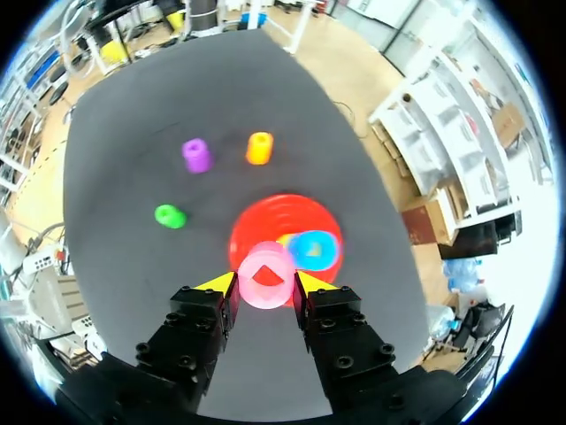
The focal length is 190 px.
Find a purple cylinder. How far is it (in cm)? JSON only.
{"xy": [196, 155], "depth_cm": 24.3}
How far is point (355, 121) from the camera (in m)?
1.33
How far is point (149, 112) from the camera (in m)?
0.30
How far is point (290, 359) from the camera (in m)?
0.24
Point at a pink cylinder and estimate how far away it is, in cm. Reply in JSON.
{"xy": [265, 297], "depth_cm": 11.3}
